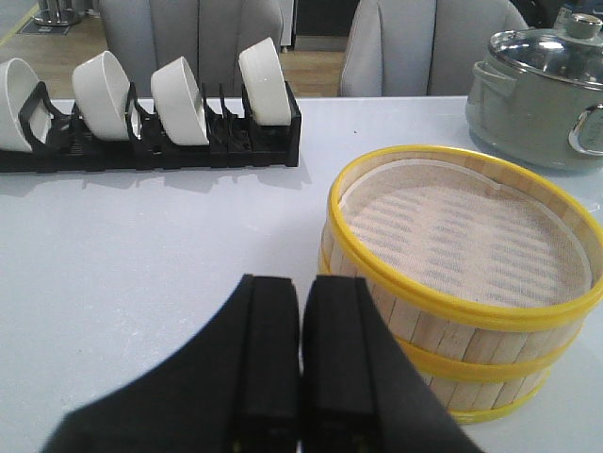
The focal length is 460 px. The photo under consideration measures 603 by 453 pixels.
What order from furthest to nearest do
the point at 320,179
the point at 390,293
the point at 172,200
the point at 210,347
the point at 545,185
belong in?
the point at 320,179 → the point at 172,200 → the point at 545,185 → the point at 390,293 → the point at 210,347

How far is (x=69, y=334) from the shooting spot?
1.310 ft

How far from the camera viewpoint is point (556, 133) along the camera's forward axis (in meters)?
0.647

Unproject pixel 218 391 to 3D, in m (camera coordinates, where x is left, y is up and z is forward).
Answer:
(0.013, -0.028, 0.070)

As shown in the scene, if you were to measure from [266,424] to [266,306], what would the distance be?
1.19 inches

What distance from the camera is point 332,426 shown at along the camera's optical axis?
69 millimetres

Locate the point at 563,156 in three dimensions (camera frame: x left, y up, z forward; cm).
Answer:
(-37.5, 7.1, 66.7)

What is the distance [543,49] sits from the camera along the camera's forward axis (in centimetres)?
70.4

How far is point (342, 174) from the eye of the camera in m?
0.391

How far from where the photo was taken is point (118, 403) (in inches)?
2.59

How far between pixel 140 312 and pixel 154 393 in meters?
0.385

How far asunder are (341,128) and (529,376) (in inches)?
19.55

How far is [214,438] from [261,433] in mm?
11

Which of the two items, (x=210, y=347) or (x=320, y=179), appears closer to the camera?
(x=210, y=347)

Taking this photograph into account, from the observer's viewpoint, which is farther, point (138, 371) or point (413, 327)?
point (138, 371)

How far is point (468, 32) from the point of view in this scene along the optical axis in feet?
3.317

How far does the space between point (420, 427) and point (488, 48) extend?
0.732 meters

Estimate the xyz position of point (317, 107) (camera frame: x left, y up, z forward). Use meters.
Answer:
(-0.026, 0.175, 0.821)

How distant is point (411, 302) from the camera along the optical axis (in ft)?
1.009

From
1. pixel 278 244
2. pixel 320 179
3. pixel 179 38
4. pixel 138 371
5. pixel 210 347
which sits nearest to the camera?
pixel 210 347

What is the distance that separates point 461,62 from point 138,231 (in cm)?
82.6

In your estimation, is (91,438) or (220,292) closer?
(91,438)

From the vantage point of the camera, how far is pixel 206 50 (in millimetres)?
1371
